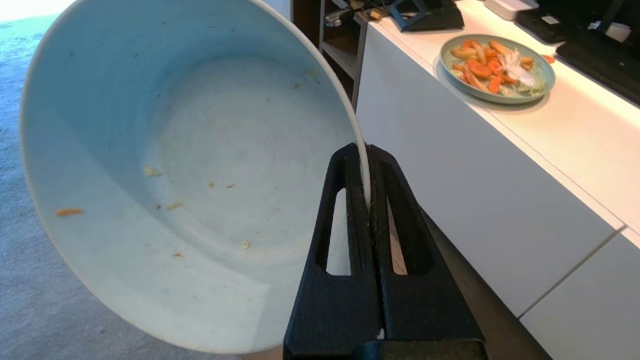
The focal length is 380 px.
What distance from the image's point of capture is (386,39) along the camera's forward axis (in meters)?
0.744

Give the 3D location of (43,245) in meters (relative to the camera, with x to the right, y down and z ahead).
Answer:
(-0.623, 0.148, 0.870)

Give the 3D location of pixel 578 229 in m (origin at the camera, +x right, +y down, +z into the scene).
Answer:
(0.362, 0.070, 0.517)

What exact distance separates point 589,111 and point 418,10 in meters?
0.386

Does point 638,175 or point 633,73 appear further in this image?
point 633,73

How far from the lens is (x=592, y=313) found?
54.8 cm

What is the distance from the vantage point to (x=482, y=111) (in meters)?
0.606

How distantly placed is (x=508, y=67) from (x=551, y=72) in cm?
7.1

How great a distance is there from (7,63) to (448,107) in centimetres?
147.9

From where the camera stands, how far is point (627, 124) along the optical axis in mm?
602

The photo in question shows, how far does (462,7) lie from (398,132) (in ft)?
1.085

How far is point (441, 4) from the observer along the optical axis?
2.514ft

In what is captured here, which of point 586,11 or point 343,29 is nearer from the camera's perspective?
point 586,11

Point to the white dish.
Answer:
[177, 156]

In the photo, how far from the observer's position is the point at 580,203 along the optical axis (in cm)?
50.2

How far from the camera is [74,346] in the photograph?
0.735 m

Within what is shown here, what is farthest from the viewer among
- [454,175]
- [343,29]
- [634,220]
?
[343,29]

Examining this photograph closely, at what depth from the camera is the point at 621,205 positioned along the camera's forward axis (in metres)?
0.495
